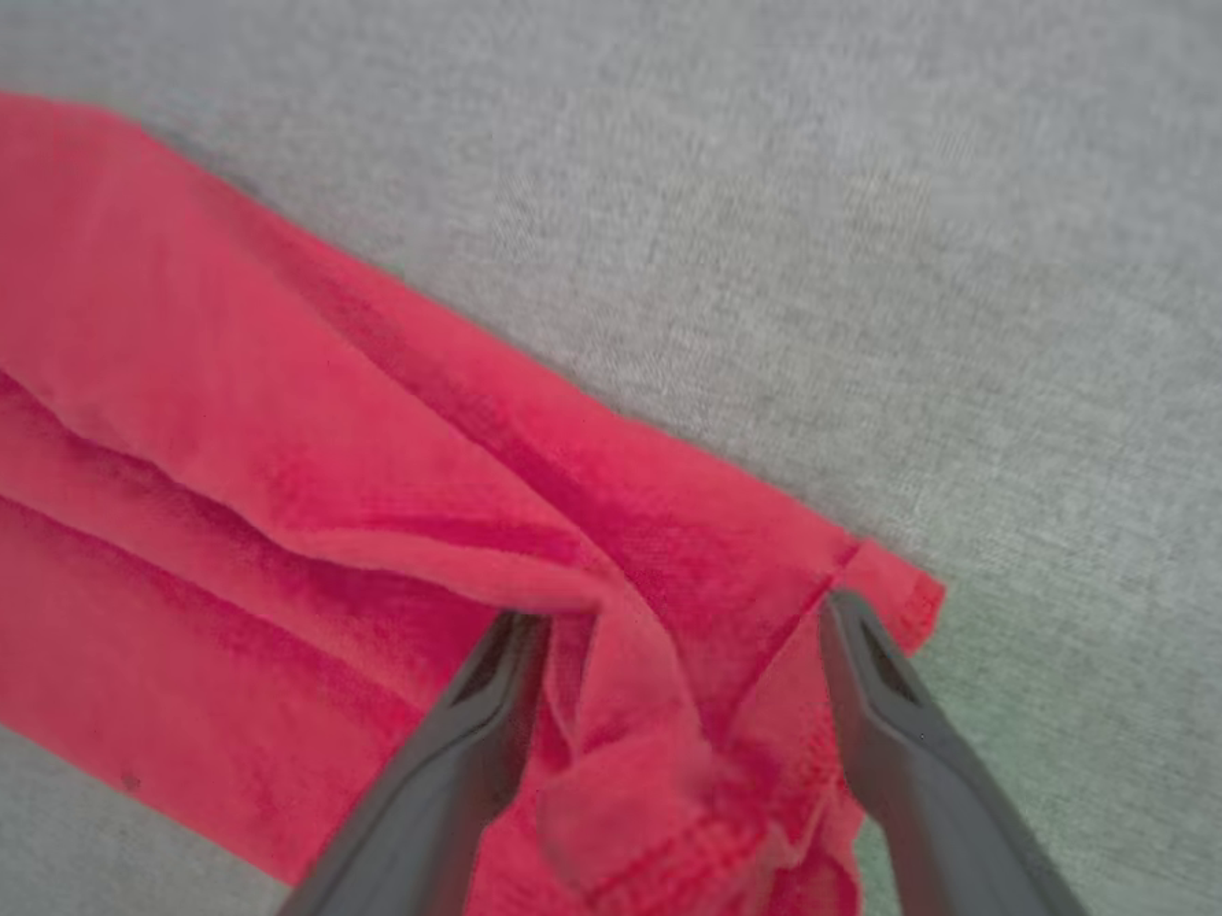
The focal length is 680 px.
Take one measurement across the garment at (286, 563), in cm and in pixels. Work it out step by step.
Physical span ~ 12.5 cm
Opposite edges: (153, 806), (431, 302)
Span in the image = sqrt((431 - 153)**2 + (806 - 302)**2) = 576 px
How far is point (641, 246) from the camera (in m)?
0.150
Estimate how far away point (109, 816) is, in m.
0.160
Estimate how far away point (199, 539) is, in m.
0.139
